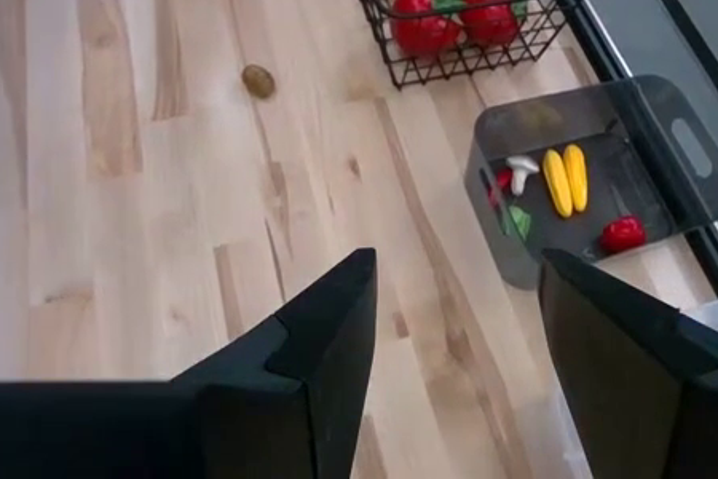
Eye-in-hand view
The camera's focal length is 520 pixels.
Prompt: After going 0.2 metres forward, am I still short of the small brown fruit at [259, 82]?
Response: Yes

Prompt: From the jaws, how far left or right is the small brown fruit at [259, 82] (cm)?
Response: Left 16.0 centimetres

